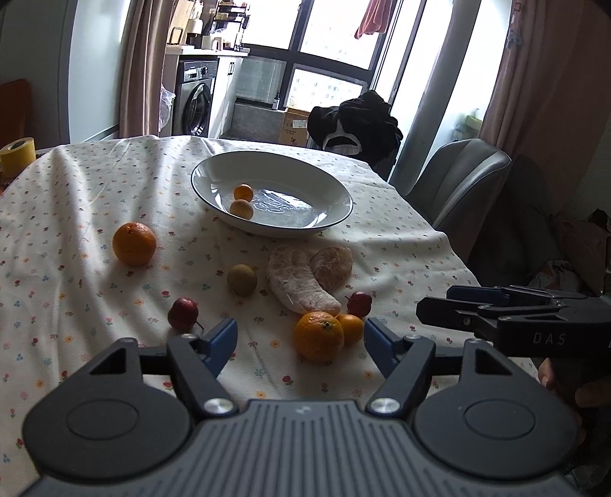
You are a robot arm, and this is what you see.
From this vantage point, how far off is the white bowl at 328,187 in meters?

~0.404 meters

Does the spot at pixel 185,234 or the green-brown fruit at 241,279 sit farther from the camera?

the spot at pixel 185,234

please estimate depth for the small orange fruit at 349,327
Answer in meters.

~0.229 meters

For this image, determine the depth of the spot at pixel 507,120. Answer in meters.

~0.889 meters

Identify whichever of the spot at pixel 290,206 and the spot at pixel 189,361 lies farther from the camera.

the spot at pixel 290,206

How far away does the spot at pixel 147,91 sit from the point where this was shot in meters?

~0.980 meters

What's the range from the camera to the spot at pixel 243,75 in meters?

~2.463 meters

